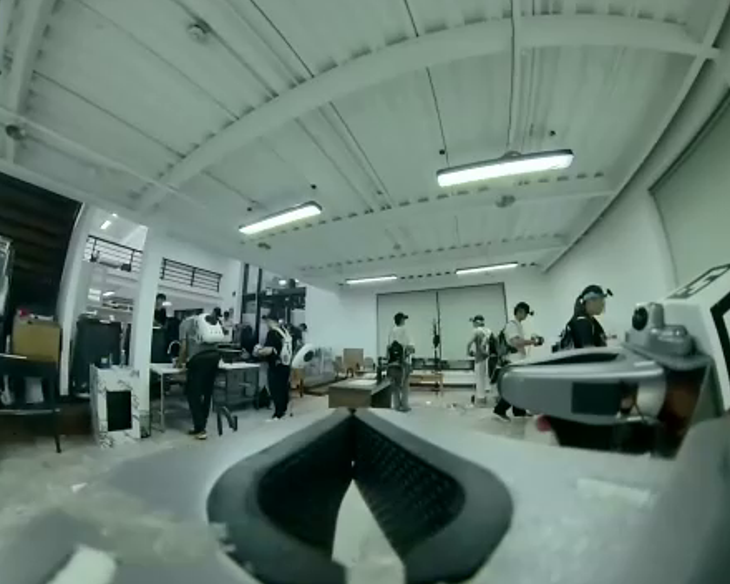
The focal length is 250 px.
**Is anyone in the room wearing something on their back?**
Yes, more than one person.

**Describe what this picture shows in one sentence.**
A wide-angle view past a dark gripper's jaws shows a large white-walled workshop where several people stand around tables and equipment.

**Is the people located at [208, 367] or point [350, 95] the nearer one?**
point [350, 95]

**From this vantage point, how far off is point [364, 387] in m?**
2.4 metres

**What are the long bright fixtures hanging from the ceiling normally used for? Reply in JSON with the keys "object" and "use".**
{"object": "ceiling light", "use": "lighting up the room"}

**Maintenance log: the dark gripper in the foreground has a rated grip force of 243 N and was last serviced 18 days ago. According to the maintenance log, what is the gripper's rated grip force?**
243 N

